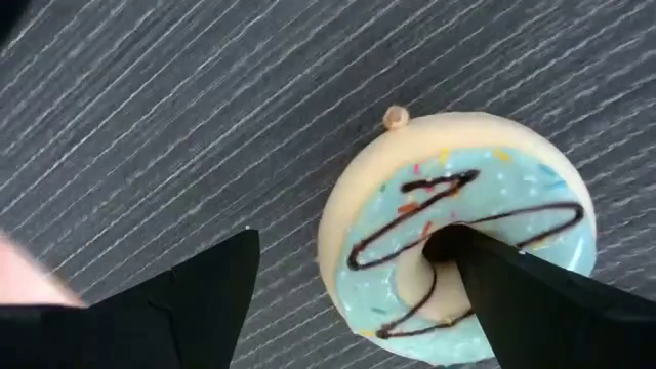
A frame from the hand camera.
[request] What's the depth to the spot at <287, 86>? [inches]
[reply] That's 4.2 inches.
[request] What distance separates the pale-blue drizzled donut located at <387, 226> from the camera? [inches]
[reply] 3.6 inches.
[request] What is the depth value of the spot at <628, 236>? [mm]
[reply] The camera is 118 millimetres from the spot at <628, 236>.
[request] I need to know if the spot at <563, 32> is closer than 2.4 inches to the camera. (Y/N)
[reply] N
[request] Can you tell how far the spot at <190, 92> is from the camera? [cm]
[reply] Its depth is about 11.0 centimetres.
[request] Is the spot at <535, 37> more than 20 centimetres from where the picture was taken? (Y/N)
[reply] N
